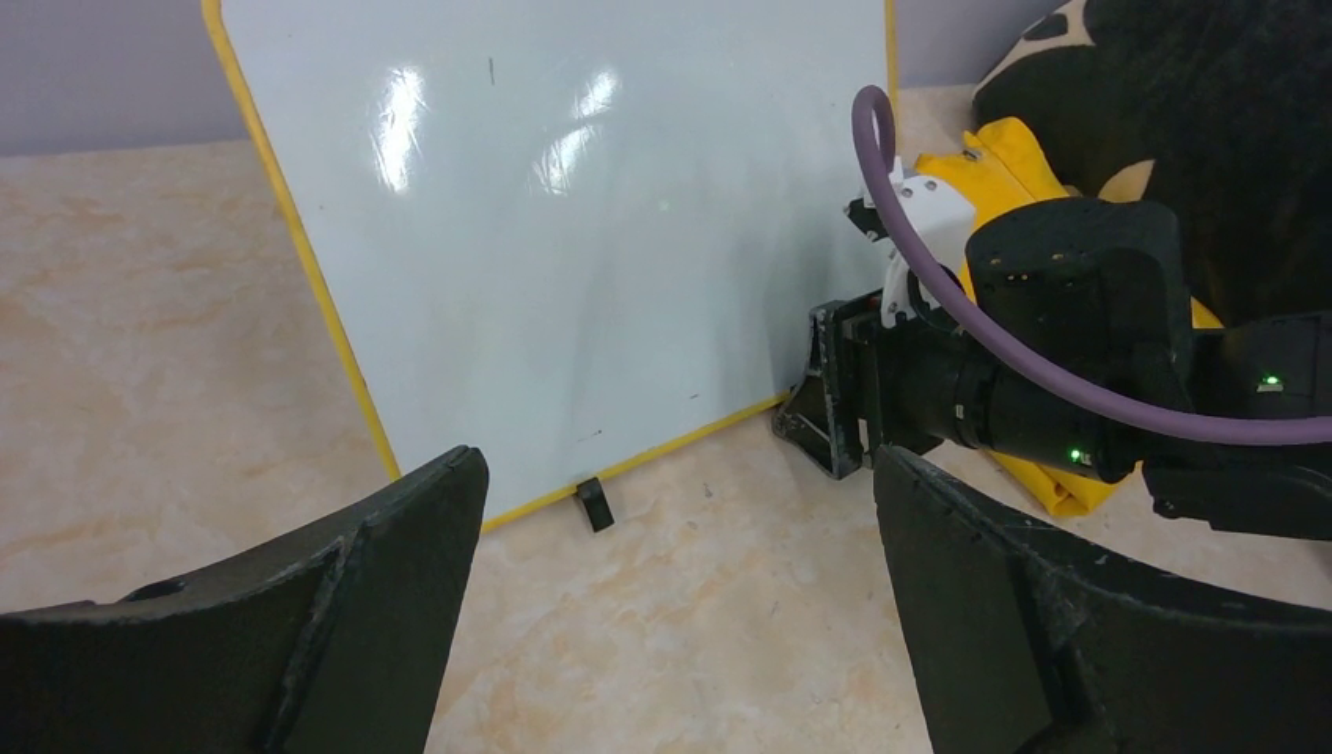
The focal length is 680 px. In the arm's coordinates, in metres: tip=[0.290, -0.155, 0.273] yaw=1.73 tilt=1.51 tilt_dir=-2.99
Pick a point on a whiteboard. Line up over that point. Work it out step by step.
Whiteboard: pixel (561, 168)
Spot straight below the gripper: (617, 706)
Offset right in the image ≈ -0.047 m
Offset up in the image ≈ 0.207 m
Image right, in the arm's axes = (cos(yaw), sin(yaw)) = (cos(1.73), sin(1.73)) = (-0.159, 0.987)
Image up, in the arm's axes = (-sin(yaw), cos(yaw)) = (-0.987, -0.159)
Move = offset right × image right + offset up × image up = -0.047 × (-0.159, 0.987) + 0.207 × (-0.987, -0.159) = (-0.197, -0.079) m
New position = tip + move = (0.290, -0.155) + (-0.197, -0.079) = (0.093, -0.234) m
Distance to move = √((-0.197)² + (-0.079)²) = 0.212 m
Lined up before moving (within 0.02 m)? 0.212 ≥ 0.02, so no
